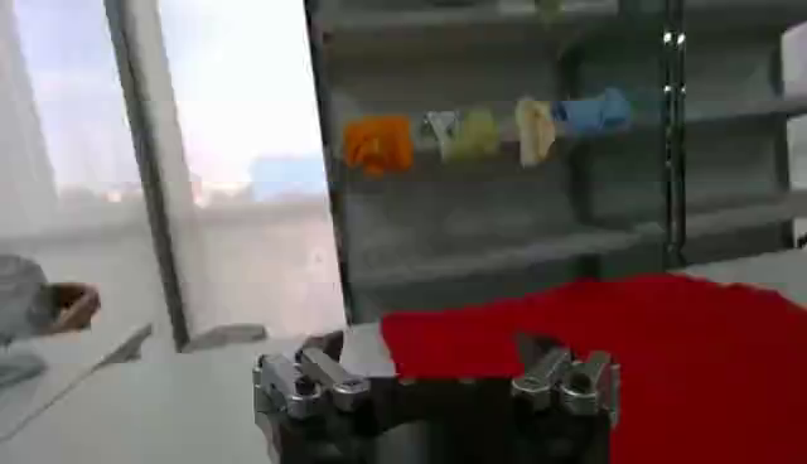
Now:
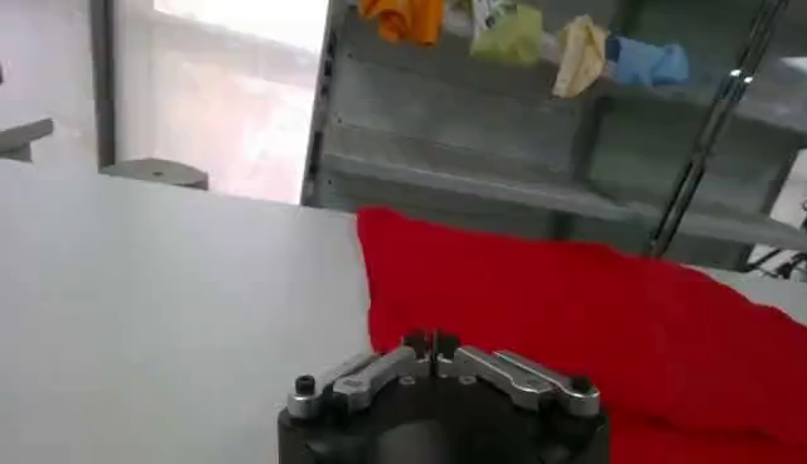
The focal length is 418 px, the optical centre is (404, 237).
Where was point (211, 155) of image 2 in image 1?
[263, 309]
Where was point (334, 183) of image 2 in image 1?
[371, 298]
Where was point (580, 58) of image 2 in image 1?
[534, 132]
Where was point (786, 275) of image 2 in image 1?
out of view
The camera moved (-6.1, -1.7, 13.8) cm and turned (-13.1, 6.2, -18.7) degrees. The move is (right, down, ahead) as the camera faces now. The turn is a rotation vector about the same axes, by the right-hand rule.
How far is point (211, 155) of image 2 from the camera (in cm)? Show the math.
Same point in image 1: (263, 309)
Lens distortion: small
Without the rotation = (263, 309) rotated by (13.1, -6.2, 18.7) degrees = (210, 157)
Disparity in y = 157 − 155 = 2 px, too small to triangulate
Estimated depth ≈ 148.9 cm
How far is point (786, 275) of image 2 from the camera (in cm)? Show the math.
Same point in image 1: out of view, so can't triangulate
Estimated depth ≈ 197.7 cm
